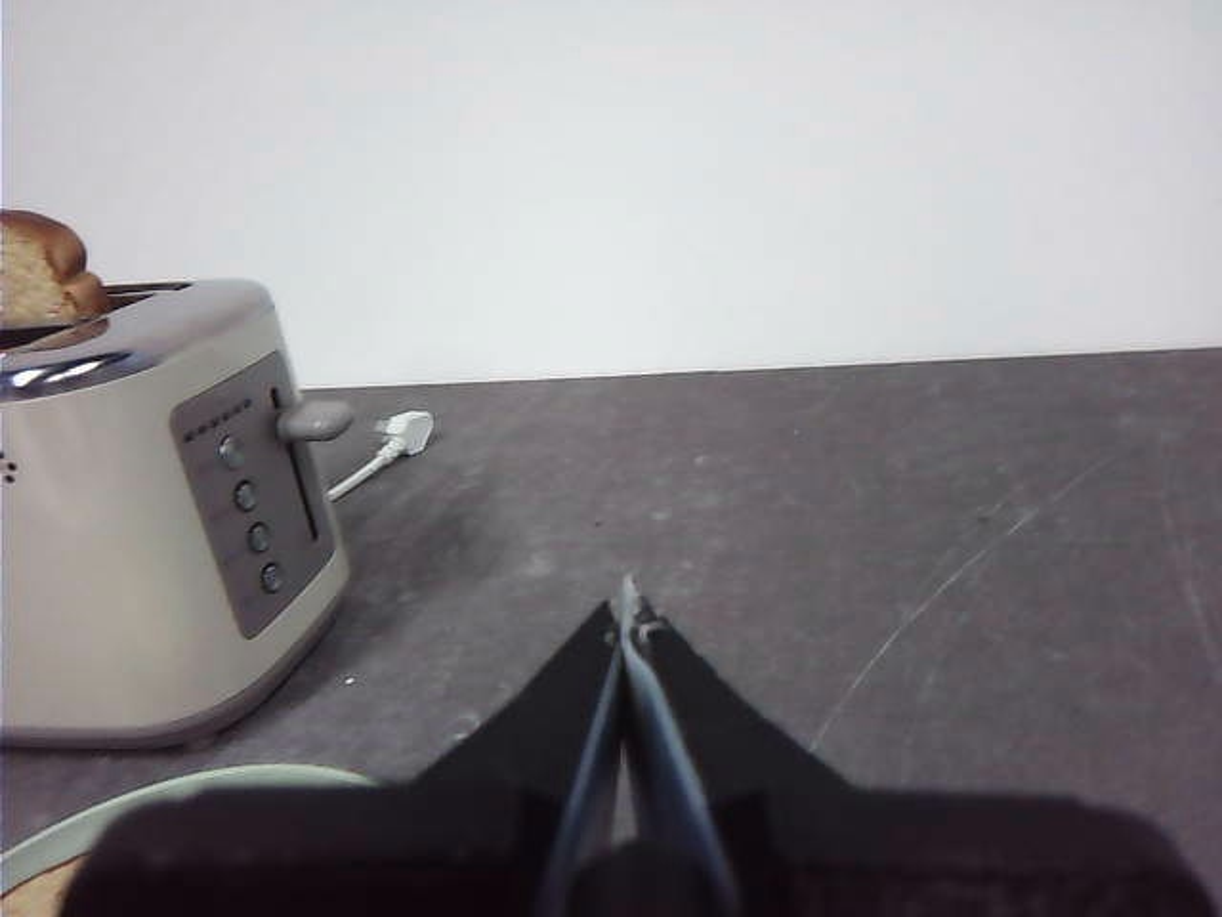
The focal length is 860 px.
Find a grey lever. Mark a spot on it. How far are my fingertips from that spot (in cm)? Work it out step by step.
Where the fingertips would meet: pixel (625, 621), depth ≈ 13.4 cm
Grey lever: pixel (312, 421), depth ≈ 39.8 cm
Forward = object depth - fingertip depth = 39.8 - 13.4 = 26.4 cm
Right of the fingertips ≈ -14.5 cm
Down from the fingertips ≈ -4.2 cm
Total distance = √(forward² + right² + down²) = √(26.4² + (-14.5)² + (-4.2)²) = 30.4 cm
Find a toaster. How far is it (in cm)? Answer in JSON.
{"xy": [176, 564], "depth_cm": 34.8}
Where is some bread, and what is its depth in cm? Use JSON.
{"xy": [48, 287], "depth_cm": 40.2}
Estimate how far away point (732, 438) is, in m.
0.648
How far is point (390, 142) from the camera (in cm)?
77.3
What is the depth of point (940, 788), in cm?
32.1
